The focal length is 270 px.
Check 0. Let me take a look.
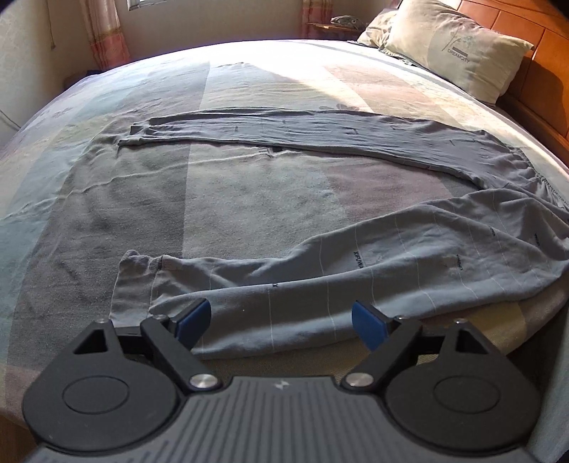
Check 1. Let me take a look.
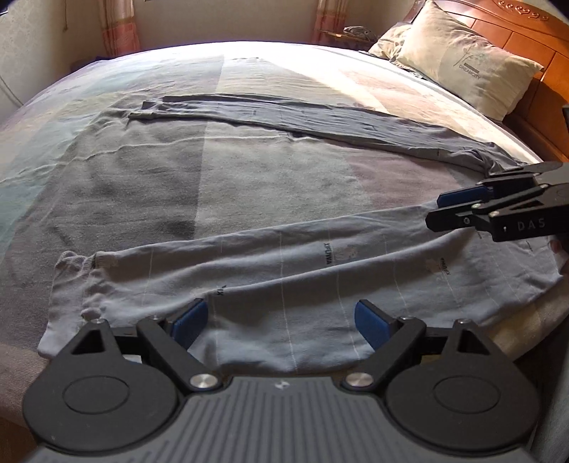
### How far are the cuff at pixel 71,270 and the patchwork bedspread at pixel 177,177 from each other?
Approximately 5.6 in.

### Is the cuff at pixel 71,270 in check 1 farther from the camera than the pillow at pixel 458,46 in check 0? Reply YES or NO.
NO.

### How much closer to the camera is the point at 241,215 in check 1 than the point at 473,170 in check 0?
4.5 in.

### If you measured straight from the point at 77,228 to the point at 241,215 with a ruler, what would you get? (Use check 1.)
Approximately 6.7 in.

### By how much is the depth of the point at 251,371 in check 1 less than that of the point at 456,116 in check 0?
14.4 in.

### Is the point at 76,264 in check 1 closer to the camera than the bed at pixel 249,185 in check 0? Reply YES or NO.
YES.

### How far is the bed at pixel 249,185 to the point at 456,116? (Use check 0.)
Approximately 23.0 in.

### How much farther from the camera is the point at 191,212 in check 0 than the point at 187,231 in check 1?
2.5 in.

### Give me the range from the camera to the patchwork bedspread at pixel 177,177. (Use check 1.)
Approximately 10.2 in.

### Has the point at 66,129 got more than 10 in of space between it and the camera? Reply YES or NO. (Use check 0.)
YES.

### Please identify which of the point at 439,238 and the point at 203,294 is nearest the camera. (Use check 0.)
The point at 203,294.

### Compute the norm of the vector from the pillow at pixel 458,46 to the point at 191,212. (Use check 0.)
Approximately 42.8 in.

